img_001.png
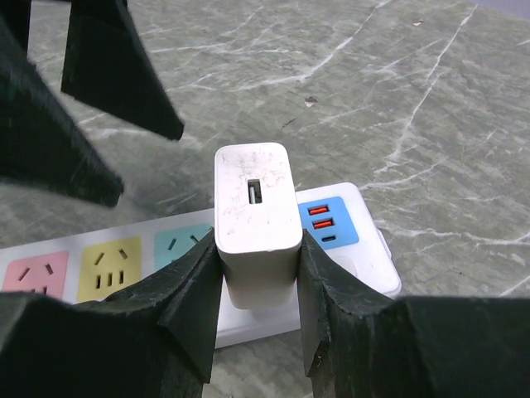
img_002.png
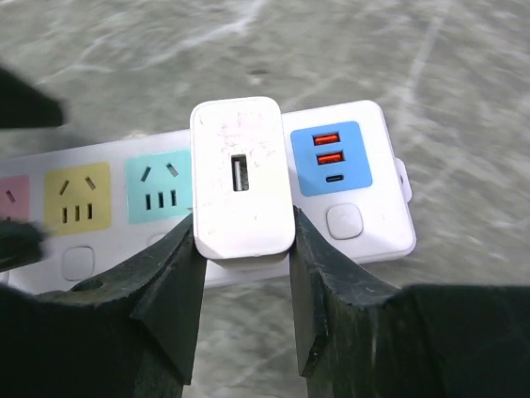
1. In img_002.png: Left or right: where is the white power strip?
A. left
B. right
A
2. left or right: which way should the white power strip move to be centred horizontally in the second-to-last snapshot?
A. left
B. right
A
